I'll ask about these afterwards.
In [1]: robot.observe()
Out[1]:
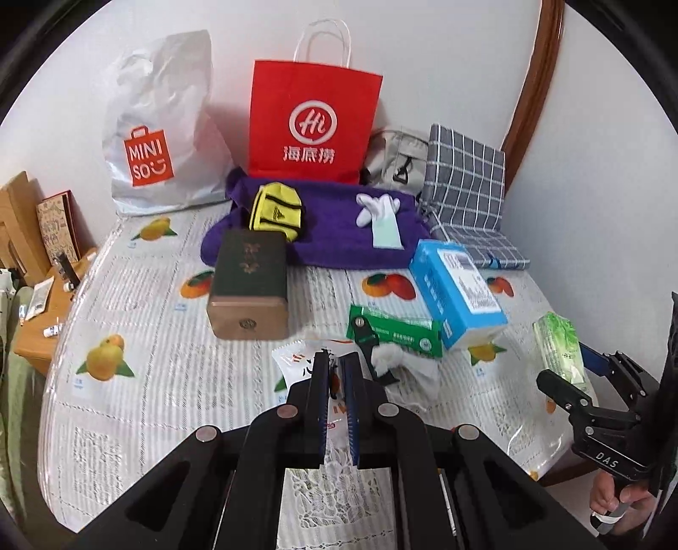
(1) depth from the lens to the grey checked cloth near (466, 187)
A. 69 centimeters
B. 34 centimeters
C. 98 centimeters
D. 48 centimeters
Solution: D
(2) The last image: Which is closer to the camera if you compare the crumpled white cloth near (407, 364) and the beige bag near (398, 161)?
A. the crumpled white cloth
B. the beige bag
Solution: A
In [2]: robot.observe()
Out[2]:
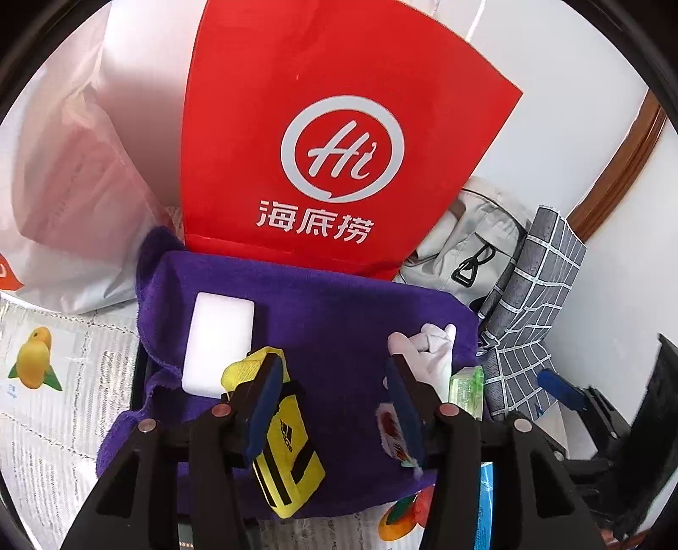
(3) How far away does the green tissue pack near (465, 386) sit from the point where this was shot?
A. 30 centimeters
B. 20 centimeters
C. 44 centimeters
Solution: B
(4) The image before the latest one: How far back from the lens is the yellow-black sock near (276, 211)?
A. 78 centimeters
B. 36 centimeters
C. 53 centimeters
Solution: B
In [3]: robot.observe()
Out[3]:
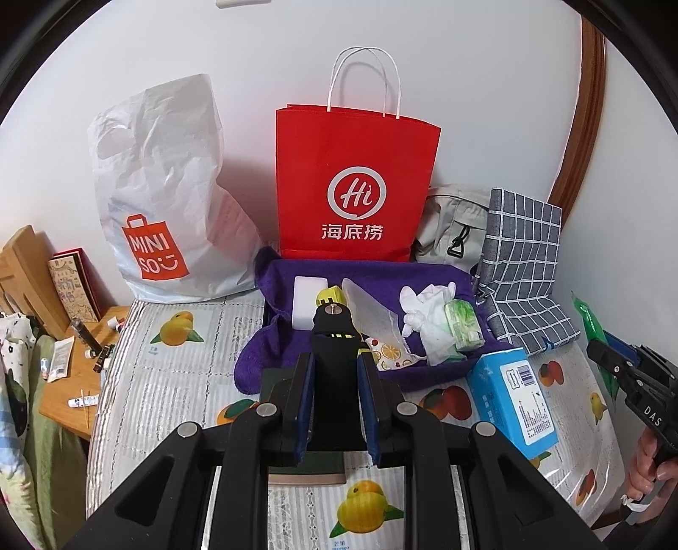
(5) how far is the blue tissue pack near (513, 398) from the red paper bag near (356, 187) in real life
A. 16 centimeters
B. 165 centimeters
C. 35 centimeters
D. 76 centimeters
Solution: C
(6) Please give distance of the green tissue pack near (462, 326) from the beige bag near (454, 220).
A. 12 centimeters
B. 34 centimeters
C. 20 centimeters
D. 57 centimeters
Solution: C
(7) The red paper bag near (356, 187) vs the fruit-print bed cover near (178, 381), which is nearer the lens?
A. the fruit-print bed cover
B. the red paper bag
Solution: A
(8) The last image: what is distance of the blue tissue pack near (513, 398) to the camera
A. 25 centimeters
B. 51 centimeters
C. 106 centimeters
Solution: A
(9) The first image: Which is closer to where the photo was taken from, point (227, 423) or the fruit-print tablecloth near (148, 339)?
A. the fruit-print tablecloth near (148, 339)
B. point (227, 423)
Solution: B
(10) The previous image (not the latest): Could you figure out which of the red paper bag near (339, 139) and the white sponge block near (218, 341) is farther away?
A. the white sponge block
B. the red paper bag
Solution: A
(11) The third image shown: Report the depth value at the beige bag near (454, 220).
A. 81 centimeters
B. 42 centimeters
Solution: B
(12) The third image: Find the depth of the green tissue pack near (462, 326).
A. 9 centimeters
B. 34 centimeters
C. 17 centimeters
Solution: B
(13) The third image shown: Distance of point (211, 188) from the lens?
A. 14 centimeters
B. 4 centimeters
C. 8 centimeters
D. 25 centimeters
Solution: D
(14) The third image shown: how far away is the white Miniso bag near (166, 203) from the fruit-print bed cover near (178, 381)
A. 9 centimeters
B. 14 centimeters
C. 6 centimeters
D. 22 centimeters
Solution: D
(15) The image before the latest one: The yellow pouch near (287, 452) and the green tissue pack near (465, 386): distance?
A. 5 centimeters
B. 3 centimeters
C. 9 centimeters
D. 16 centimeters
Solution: D
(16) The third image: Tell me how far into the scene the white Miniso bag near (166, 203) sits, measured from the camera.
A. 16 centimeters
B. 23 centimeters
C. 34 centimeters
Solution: B
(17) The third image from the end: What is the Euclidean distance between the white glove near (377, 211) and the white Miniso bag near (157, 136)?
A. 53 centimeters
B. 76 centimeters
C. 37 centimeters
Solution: C
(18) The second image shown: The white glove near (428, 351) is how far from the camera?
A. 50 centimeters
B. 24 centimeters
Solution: B
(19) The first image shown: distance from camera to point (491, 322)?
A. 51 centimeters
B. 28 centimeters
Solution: B
